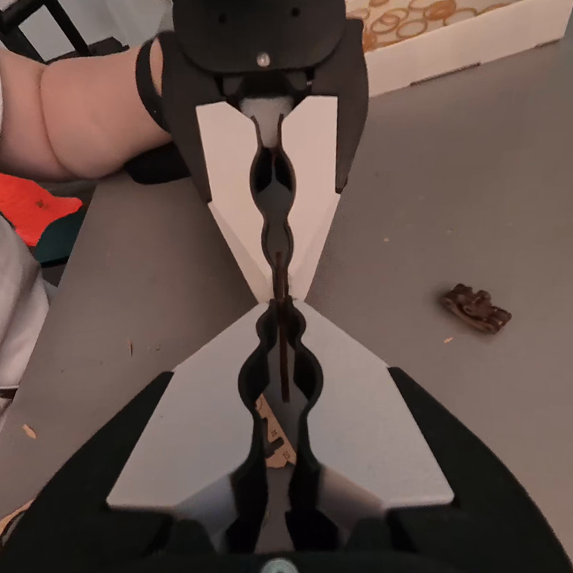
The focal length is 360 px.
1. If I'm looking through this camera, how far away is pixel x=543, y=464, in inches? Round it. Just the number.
6
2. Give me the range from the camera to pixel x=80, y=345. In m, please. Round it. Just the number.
0.27
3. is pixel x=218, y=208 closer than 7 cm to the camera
No
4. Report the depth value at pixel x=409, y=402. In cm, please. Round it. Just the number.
8
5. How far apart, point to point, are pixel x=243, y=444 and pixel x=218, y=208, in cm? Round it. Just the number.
12
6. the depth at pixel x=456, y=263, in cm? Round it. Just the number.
21
